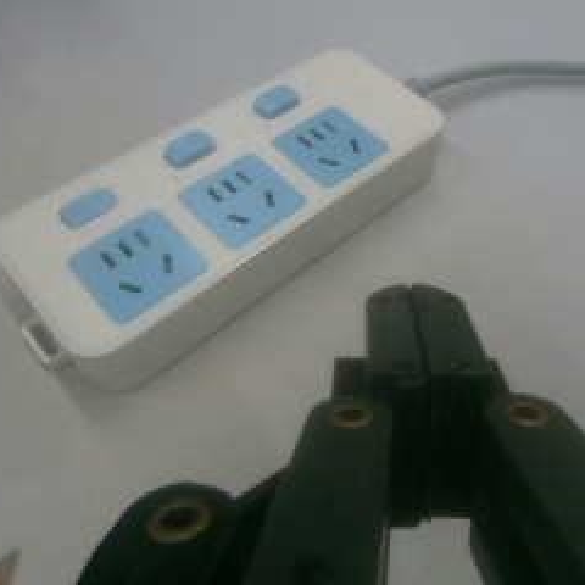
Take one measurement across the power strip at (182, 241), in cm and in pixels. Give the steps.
Physical size: about 17.6 cm
Endpoints: (22, 325), (437, 110)
Size in the image = sqrt((437 - 22)^2 + (325 - 110)^2) = 467 px
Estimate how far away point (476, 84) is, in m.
0.27
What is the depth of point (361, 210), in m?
0.21
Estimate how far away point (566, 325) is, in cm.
20.3
